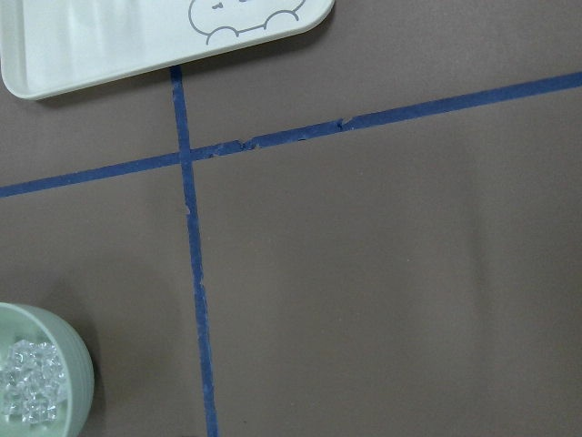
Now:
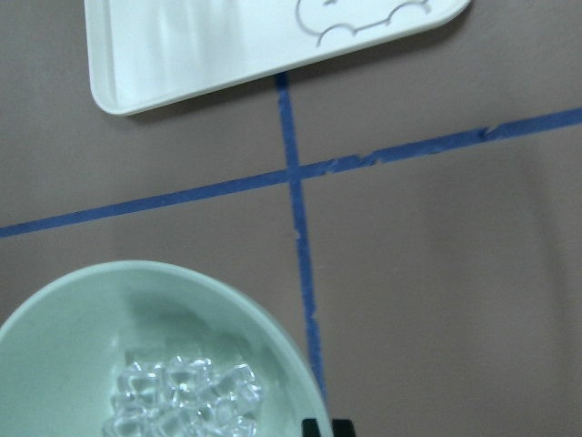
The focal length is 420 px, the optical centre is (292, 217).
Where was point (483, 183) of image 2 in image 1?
[339, 166]
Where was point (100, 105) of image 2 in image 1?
[10, 89]
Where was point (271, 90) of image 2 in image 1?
[167, 82]
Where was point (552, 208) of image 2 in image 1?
[392, 187]
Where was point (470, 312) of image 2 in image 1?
[328, 275]
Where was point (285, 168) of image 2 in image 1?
[178, 151]
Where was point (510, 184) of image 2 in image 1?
[360, 167]
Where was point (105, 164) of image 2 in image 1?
[16, 146]
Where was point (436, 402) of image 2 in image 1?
[299, 352]
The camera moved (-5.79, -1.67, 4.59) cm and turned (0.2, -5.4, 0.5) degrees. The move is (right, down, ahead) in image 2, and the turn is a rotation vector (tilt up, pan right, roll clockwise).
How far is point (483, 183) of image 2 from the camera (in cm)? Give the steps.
Same point in image 1: (339, 166)
Lens distortion: small
Corrected for the turn = (339, 166) rotated by (-0.2, 5.4, -0.5) degrees = (379, 166)
Disparity in x = 379 - 483 = -104 px
Pixels from centre = 379 - 292 = 87 px
Depth = (focal length * move right - pixels from centre * move ahead) / disparity = (420 * (-5.79) - 87 * 4.59) / (-104) = (-2431.8 - 399.33) / (-104) = -2831.13 / (-104) = 27.2 cm
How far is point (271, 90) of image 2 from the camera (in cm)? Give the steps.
Same point in image 1: (167, 82)
Lens distortion: small
Corrected for the turn = (167, 82) rotated by (-0.2, 5.4, -0.5) degrees = (208, 88)
Disparity in x = 208 - 271 = -63 px
Pixels from centre = 208 - 292 = -84 px
Depth = (focal length * move right - pixels from centre * move ahead) / disparity = (420 * (-5.79) - (-84) * 4.59) / (-63) = (-2431.8 - (-385.56)) / (-63) = -2046.24 / (-63) = 32.5 cm
